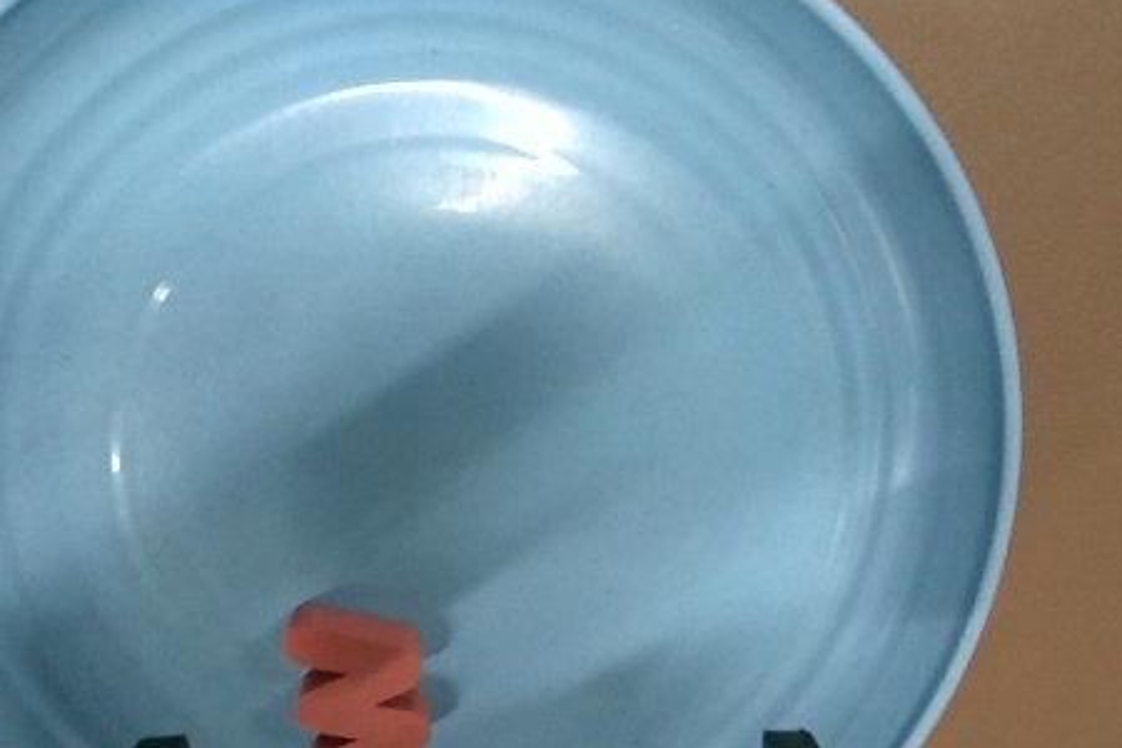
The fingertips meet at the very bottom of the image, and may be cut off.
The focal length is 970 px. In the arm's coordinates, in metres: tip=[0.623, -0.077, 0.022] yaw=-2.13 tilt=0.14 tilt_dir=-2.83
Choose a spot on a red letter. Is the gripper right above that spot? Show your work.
Red letter: at (360, 696)
Going straight down, the gripper lands at: (473, 682)
Offset right in the image ~ -0.021 m
Offset up in the image ~ 0.001 m
Image right, in the arm's axes = (cos(yaw), sin(yaw)) = (cos(-2.13), sin(-2.13)) = (-0.531, -0.848)
Image up, in the arm's axes = (-sin(yaw), cos(yaw)) = (0.848, -0.531)
Move = offset right * image right + offset up * image up = -0.021 * (-0.531, -0.848) + 0.001 * (0.848, -0.531) = (0.012, 0.017) m
Goal = tip + move = (0.623, -0.077) + (0.012, 0.017) = (0.635, -0.060) m
Distance to move = sqrt(0.012**2 + 0.017**2) = 0.021 m
Lined up (within 0.02 m)? 0.021 >= 0.02, so no
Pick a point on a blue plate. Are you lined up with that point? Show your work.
Blue plate: at (489, 240)
Going straight down, the gripper lands at: (473, 682)
Offset right in the image ~ 0.005 m
Offset up in the image ~ 0.084 m
Image right, in the arm's axes = (cos(yaw), sin(yaw)) = (cos(-2.13), sin(-2.13)) = (-0.531, -0.848)
Image up, in the arm's axes = (-sin(yaw), cos(yaw)) = (0.848, -0.531)
Move = offset right * image right + offset up * image up = 0.005 * (-0.531, -0.848) + 0.084 * (0.848, -0.531) = (0.069, -0.049) m
Goal = tip + move = (0.623, -0.077) + (0.069, -0.049) = (0.692, -0.126) m
Distance to move = sqrt(0.069**2 + (-0.049)**2) = 0.085 m
Lined up (within 0.02 m)? 0.085 >= 0.02, so no
